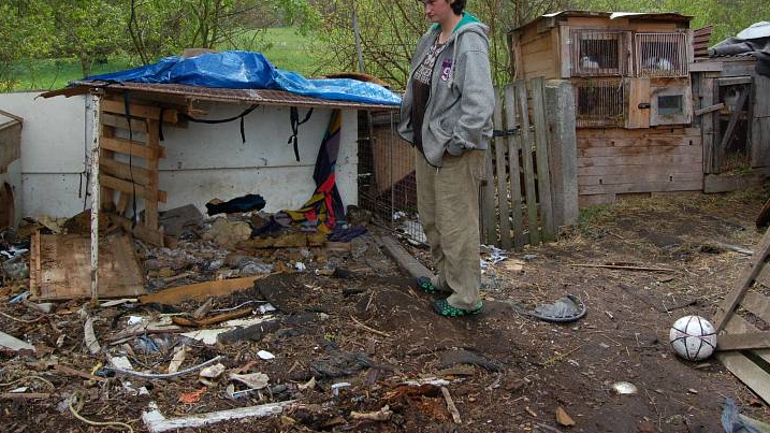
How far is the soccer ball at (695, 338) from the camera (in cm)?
368.0
